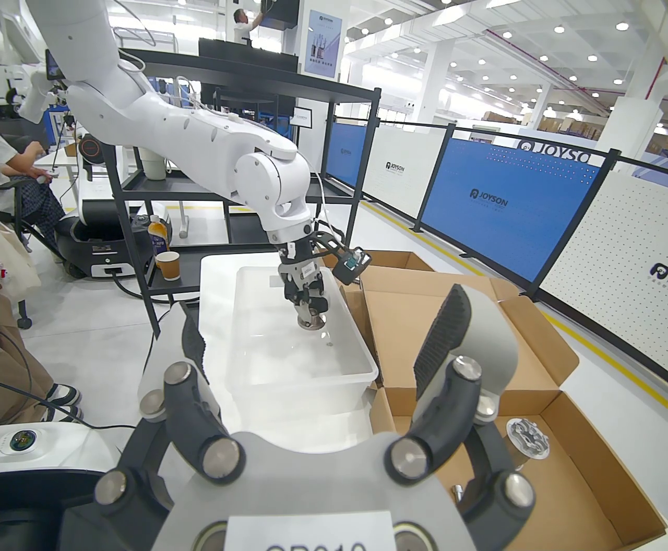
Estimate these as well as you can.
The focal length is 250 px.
Can you estimate how far the surface at (424, 235) is from the surface at (579, 496)? Reply in plain English.
Straight-line distance, the surface at (579, 496) to the surface at (424, 235): 285 cm.
What is the depth value of the surface at (300, 13)? Answer in a sentence.
The range from the camera to the surface at (300, 13) is 336 cm.
Is the separation between the surface at (424, 235) and the camera under 200 cm? (Y/N)
N
Hey, which is nearer the camera, the surface at (68, 490) or the surface at (461, 231)? Answer in a sentence.
Of the surface at (68, 490) and the surface at (461, 231), the shallower in depth is the surface at (68, 490).
Compute the norm of the vector from the surface at (68, 490) to the surface at (300, 13). Answer in a sentence.
The vector from the surface at (68, 490) to the surface at (300, 13) has a length of 502 cm.
Next: the surface at (565, 359) or the surface at (386, 164), which is closer to the camera? Answer in a sentence.
Checking the surface at (565, 359) against the surface at (386, 164), the one with less depth is the surface at (565, 359).
Find the distance between the surface at (579, 496) and the camera. Answer in a sentence.
The estimated depth of the surface at (579, 496) from the camera is 30 cm.
